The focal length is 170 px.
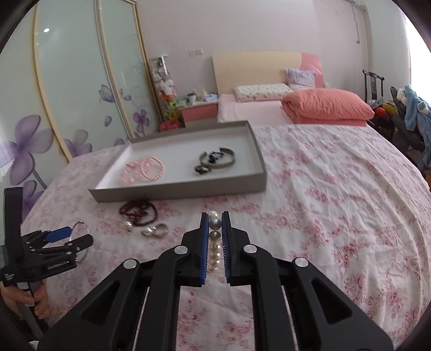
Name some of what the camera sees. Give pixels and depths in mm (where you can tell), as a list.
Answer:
- bangle [87, 229]
- orange quilt [328, 105]: 856 mm
- tray [175, 193]: 239 mm
- wardrobe [81, 81]
- white pearl bracelet [215, 251]

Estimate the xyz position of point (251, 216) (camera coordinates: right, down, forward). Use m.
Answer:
(0.046, 0.052, 0.204)

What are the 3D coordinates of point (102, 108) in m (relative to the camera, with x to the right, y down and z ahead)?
(-0.974, -0.574, 1.103)

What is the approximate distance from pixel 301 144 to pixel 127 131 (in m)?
1.635

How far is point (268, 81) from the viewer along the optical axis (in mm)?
1802

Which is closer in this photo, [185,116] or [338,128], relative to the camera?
[338,128]

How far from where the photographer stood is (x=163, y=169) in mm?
313

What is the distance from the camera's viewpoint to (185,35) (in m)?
1.539

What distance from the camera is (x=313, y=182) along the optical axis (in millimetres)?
228

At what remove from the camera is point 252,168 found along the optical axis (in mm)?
276

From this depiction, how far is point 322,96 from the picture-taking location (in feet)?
2.938

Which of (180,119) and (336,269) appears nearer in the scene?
(336,269)

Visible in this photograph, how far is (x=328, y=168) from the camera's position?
0.245 meters

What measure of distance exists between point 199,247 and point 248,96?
5.766ft

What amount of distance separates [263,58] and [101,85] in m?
1.831

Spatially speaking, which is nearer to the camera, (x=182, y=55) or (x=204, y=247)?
(x=204, y=247)

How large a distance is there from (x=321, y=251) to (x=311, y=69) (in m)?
2.375

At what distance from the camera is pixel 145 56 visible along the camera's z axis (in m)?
1.667
